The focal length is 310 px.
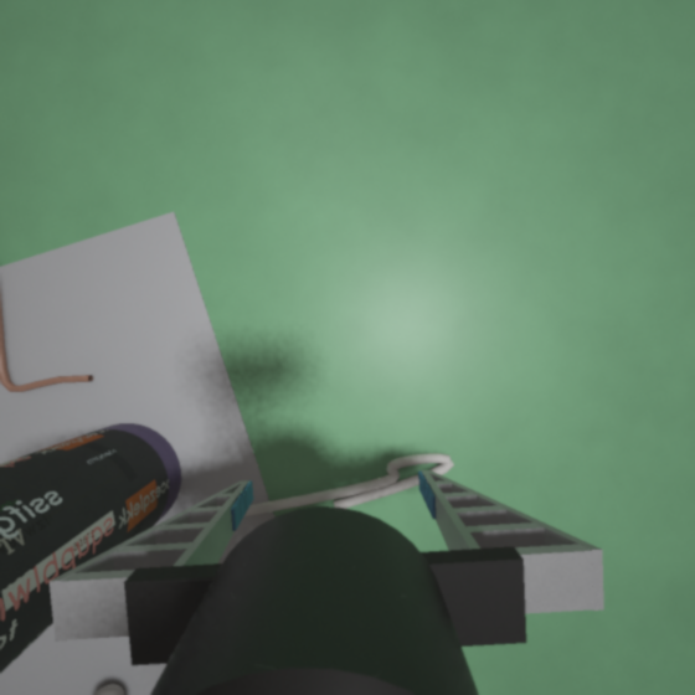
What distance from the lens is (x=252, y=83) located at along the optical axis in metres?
0.200

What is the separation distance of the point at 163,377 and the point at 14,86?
0.208m

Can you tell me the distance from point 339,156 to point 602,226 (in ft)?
0.585

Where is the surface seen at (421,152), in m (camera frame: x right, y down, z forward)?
(0.048, -0.127, 0.202)

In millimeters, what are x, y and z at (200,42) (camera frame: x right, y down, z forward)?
(-94, -195, 200)

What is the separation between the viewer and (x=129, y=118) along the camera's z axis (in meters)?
0.200

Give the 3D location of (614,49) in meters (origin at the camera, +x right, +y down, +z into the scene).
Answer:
(0.175, -0.195, 0.203)

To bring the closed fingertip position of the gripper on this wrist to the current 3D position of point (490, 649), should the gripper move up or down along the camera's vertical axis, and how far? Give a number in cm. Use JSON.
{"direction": "down", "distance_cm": 13.2}

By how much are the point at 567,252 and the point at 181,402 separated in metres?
0.270

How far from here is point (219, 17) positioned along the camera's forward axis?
0.200 m

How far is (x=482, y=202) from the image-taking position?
0.203 meters

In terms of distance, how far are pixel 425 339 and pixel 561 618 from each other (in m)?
0.208

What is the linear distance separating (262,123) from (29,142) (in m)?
0.149

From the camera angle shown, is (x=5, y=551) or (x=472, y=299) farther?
(x=472, y=299)

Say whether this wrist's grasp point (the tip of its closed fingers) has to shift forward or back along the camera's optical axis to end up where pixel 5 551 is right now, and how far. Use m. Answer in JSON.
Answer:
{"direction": "back", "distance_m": 0.054}

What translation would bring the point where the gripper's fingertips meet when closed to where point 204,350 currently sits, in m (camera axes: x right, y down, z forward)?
(-0.087, -0.067, 0.046)

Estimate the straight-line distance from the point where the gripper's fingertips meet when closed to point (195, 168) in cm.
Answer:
21.1

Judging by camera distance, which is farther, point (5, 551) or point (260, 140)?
point (260, 140)

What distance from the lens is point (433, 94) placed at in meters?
0.202

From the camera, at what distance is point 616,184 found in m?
0.205

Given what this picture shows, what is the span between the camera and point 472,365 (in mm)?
205

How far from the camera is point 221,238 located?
20.1 cm

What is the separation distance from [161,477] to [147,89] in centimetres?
24.2

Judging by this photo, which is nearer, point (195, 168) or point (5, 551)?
point (5, 551)

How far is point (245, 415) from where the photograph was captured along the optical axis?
0.666ft
